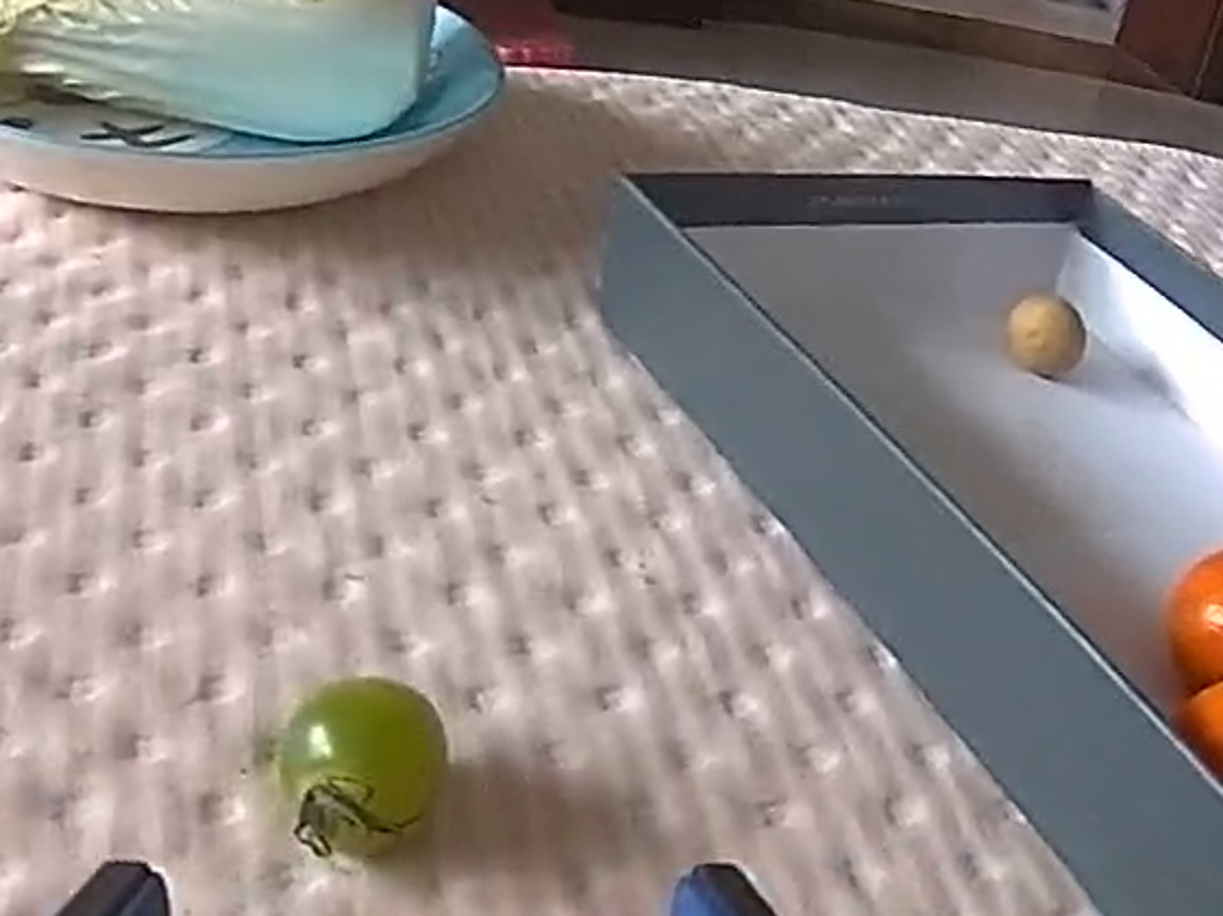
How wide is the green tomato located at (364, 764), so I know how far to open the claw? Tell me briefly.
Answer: Roughly 3 centimetres.
